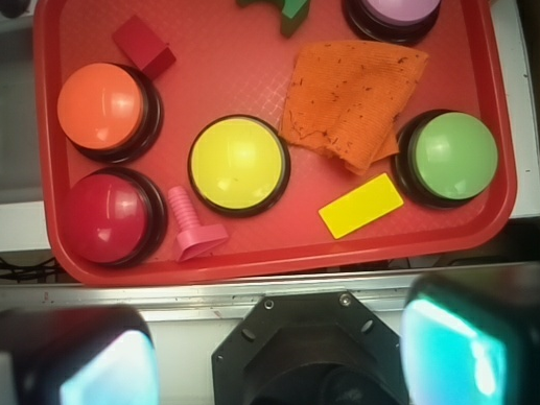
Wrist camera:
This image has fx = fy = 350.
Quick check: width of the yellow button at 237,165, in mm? 82
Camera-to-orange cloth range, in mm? 272
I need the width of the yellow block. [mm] 31
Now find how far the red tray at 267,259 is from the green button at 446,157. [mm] 167
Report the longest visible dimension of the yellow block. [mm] 65
